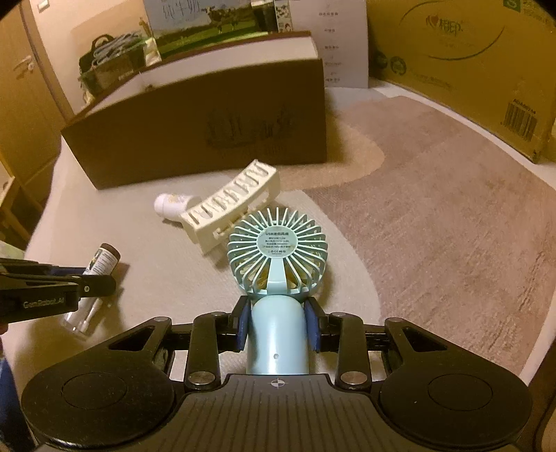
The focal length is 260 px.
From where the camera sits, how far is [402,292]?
0.576 ft

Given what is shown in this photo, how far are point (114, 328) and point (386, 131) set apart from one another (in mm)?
388

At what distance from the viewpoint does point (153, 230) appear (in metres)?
0.254

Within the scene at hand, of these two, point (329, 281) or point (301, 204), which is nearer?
point (329, 281)

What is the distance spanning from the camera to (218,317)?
0.323ft

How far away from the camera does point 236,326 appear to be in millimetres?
98

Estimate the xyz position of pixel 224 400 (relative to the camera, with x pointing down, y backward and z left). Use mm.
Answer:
(36, -50, 12)

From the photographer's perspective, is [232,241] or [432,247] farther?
[432,247]

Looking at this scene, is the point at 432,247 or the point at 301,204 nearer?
the point at 432,247

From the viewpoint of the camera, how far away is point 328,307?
0.589 ft

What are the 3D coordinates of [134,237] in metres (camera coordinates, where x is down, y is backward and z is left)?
(-0.003, -0.253, 0.154)

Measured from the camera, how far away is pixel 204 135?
25.5 centimetres

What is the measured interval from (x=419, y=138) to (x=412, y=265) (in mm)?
204

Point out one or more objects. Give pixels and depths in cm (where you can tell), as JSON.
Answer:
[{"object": "big yellow carton", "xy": [469, 59]}, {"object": "mint handheld USB fan", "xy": [277, 250], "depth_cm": 14.1}]

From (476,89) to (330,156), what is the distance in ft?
0.969

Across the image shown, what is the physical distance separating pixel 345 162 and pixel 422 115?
7.74 inches

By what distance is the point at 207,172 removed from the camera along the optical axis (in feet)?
0.981

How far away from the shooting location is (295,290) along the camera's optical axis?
131mm
